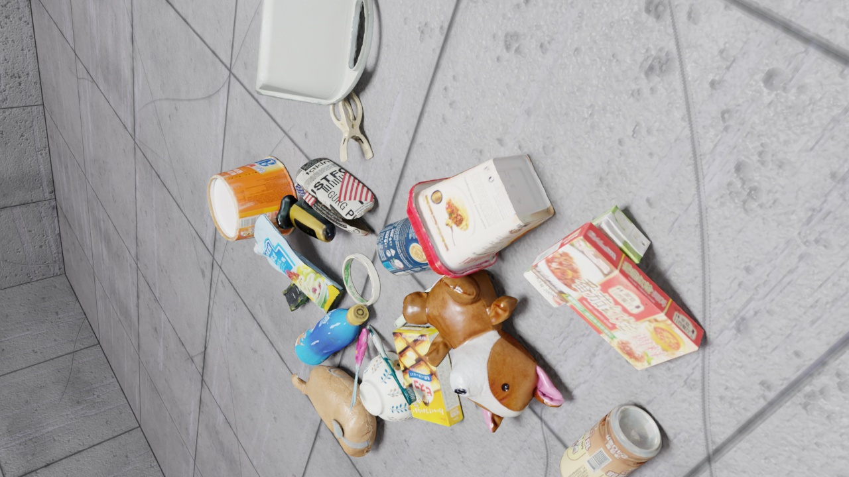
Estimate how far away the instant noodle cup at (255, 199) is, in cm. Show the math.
Endpoints: (210, 212), (294, 184)
Actual size: about 16.0 cm
Apparent size = sqrt((294 - 210)^2 + (212 - 184)^2) = 89 px
Focal length: about 610 px
Distance = focal length * actual size / apparent size = 610 * 16.0 / 89 = 109.7 cm
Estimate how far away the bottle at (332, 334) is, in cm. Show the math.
Endpoints: (300, 360), (366, 306)
Actual size: about 14.5 cm
Apparent size = sqrt((366 - 300)^2 + (360 - 306)^2) = 85 px
Distance = focal length * actual size / apparent size = 610 * 14.5 / 85 = 104.1 cm
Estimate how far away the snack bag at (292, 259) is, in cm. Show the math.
Endpoints: (254, 227), (334, 304)
Actual size: about 19.1 cm
Apparent size = sqrt((334 - 254)^2 + (304 - 227)^2) = 111 px
Distance = focal length * actual size / apparent size = 610 * 19.1 / 111 = 105.0 cm
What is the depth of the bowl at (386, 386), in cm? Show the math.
Endpoints: (388, 351), (388, 421)
Actual size: about 11.1 cm
Apparent size = 421 - 351 = 70 px
Distance = focal length * actual size / apparent size = 610 * 11.1 / 70 = 96.7 cm
